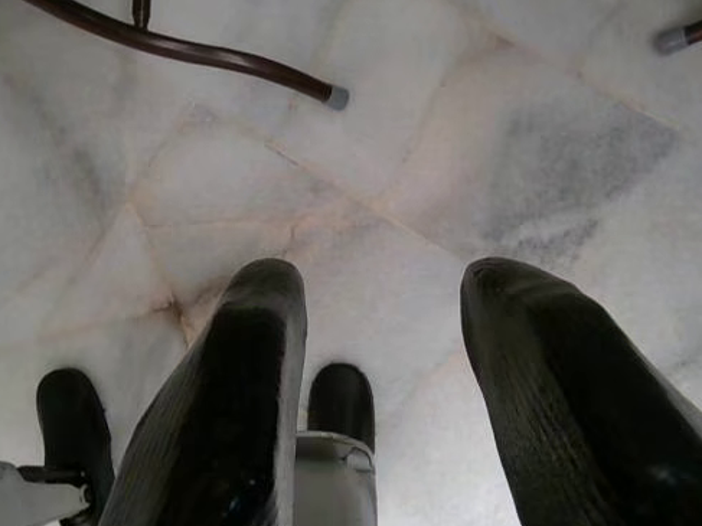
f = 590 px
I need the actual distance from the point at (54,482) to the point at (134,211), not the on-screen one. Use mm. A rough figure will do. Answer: It's about 303 mm.
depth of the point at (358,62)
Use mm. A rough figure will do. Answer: 688 mm from the camera.
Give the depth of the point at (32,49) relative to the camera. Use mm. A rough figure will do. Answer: About 702 mm.
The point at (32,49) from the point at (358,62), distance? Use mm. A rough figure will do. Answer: 416 mm or so.
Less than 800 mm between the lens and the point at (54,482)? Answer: Yes.
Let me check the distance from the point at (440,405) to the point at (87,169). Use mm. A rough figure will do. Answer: Straight line: 496 mm.
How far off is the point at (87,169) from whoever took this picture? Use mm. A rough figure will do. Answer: 681 mm, roughly.
